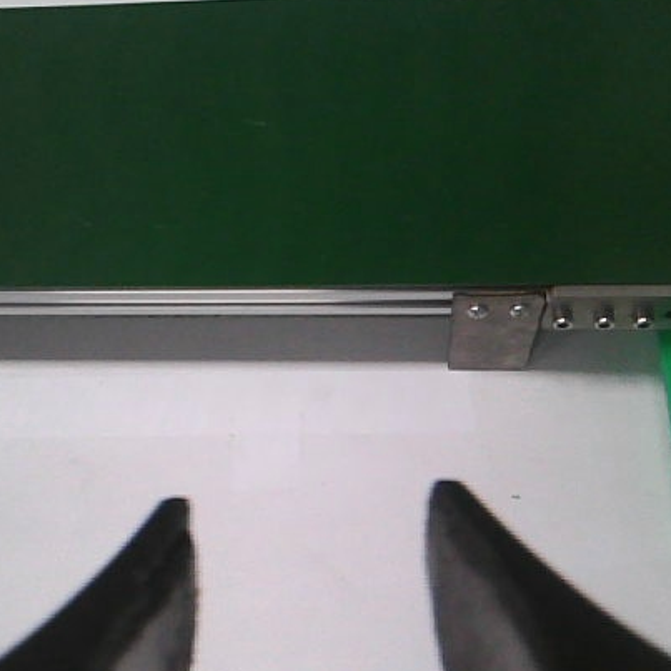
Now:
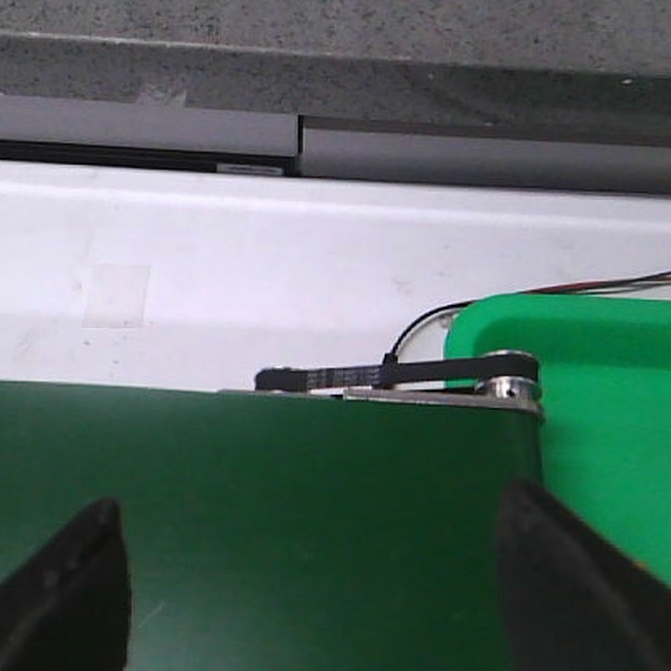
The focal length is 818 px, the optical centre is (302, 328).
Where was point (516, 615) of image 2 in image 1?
on the gripper
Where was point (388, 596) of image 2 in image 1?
[585, 121]
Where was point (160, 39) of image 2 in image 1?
out of view
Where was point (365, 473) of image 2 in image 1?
[553, 36]
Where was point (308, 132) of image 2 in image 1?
out of view
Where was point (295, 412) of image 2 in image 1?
out of view
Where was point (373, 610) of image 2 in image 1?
[572, 131]
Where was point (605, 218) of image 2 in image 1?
out of view
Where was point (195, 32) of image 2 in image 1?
out of view
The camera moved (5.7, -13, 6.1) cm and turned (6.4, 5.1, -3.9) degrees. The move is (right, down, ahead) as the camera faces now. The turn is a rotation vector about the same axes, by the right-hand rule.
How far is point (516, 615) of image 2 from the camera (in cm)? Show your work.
Same point in image 1: it moves with the camera, so can't triangulate
Estimated depth ≈ 10.5 cm
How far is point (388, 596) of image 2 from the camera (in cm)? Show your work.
Same point in image 1: (585, 121)
Lens distortion: small
Corrected for the turn = (585, 121) rotated by (-6.4, -5.1, 3.9) degrees = (511, 236)
Parallax in y = 236 - 596 = -360 px
Pixels from centre = 236 - 328 = -92 px
Depth = (focal length · move down - pixels from centre · move ahead) / parallax = (818 · (-13) - (-92) · 6.1) / (-360) = (-10634 - (-561.2)) / (-360) = -10072.8 / (-360) = 28.0 cm
